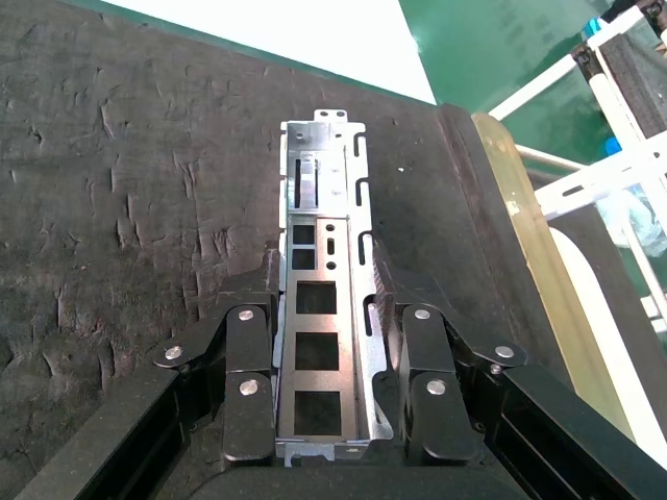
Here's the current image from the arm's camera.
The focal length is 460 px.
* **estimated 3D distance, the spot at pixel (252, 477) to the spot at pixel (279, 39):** 405 mm
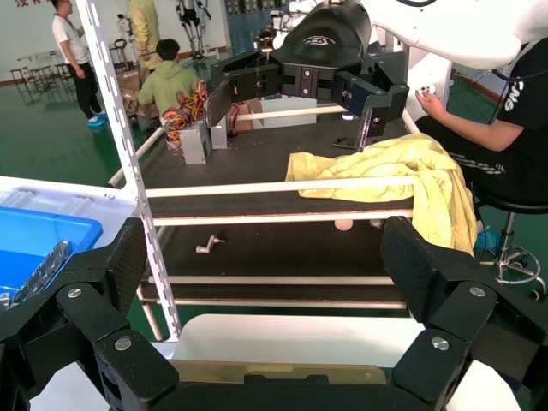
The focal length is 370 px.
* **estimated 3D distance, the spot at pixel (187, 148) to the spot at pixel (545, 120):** 1166 mm
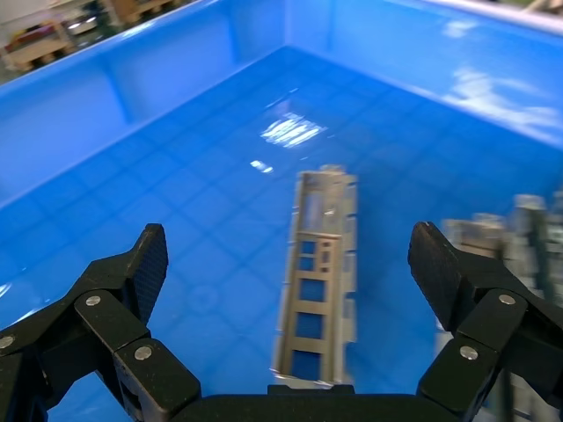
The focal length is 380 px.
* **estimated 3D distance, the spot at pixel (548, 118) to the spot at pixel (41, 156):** 320 mm
